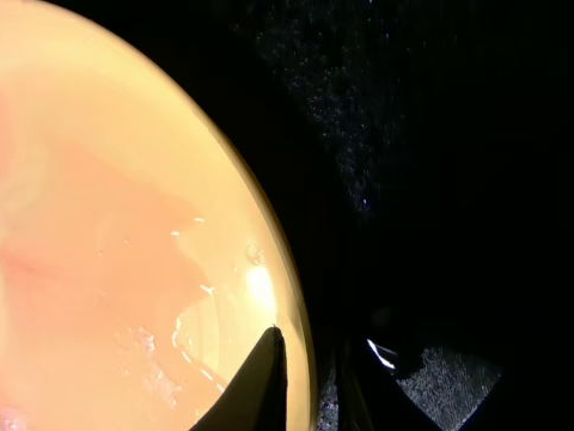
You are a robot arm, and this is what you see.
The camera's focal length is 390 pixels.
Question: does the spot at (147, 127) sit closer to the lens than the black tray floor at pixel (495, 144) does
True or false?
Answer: false

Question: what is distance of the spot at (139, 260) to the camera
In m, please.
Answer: 0.122 m

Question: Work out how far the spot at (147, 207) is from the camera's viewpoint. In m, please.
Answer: 0.117 m

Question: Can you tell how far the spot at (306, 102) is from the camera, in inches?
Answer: 3.8 in

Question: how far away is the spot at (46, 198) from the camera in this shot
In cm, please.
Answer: 13.0 cm

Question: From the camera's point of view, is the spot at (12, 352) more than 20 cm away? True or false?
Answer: false

